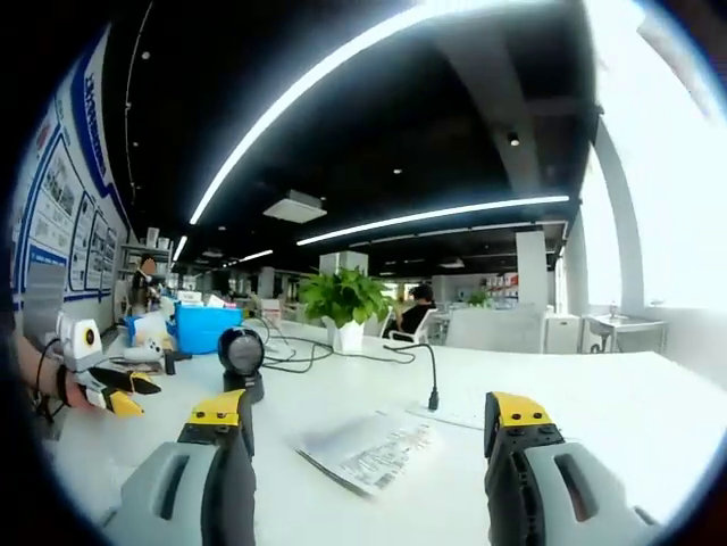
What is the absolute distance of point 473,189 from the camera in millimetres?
3335

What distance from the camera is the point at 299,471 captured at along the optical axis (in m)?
0.20

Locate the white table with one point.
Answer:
(591, 398)

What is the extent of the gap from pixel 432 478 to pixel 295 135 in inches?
122.40

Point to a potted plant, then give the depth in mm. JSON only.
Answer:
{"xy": [347, 302], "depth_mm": 836}

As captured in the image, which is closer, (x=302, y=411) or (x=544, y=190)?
(x=302, y=411)

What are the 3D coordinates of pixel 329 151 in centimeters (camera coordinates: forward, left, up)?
(274.1, 62.2, 165.6)

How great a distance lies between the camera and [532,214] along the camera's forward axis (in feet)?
12.71

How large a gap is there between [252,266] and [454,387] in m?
6.03

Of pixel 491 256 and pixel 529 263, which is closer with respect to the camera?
pixel 529 263

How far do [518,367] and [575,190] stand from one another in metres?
3.85

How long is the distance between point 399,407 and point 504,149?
3013 millimetres

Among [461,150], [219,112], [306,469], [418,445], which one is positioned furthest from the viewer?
[461,150]

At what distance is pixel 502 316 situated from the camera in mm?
954

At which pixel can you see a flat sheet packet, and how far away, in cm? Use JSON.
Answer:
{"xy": [369, 449], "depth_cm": 24.8}

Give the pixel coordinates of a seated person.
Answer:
[420, 307]

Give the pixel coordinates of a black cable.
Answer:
[433, 400]

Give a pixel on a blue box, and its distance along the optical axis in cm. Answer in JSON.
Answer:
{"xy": [205, 328], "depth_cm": 57.5}

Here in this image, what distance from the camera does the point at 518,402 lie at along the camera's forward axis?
0.08 meters

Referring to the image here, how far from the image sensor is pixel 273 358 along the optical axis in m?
0.65

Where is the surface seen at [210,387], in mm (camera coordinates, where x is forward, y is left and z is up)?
(370, 344, -218)

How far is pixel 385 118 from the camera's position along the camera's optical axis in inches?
84.49

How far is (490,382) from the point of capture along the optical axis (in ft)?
1.63
